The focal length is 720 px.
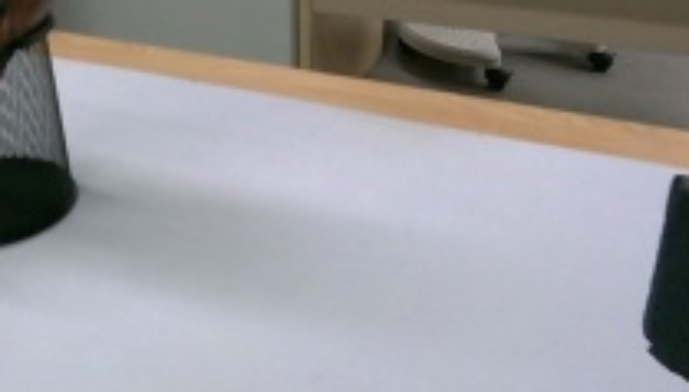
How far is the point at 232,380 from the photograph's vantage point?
0.267m

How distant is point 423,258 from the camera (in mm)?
335

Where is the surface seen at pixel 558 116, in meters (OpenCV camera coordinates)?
(0.144, -0.055, 0.510)

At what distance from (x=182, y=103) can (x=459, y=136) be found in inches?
7.11

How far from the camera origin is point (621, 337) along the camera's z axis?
298 millimetres

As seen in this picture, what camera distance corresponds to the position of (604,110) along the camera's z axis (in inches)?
73.81

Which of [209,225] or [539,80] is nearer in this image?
[209,225]

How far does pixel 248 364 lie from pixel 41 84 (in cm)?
16.1

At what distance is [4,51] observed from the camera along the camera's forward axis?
11.33 inches

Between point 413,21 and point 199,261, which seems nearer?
point 199,261

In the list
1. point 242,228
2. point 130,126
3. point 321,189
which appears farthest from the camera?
point 130,126

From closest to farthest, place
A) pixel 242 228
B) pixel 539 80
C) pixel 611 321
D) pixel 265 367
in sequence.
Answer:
pixel 265 367
pixel 611 321
pixel 242 228
pixel 539 80

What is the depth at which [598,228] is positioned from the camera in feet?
1.187

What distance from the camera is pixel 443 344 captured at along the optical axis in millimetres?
289

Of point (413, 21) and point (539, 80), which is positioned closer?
point (413, 21)

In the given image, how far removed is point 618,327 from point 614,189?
112 mm

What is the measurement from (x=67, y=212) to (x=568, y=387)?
0.242 m

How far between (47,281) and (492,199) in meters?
0.223

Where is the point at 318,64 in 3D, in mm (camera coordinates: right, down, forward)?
(-66, -311, 1678)

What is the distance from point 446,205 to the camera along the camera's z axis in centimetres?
37.3

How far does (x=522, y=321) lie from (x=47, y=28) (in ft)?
0.790

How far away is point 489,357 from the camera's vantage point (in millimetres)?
285

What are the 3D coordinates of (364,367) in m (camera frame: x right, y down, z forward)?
(0.006, 0.064, 0.277)
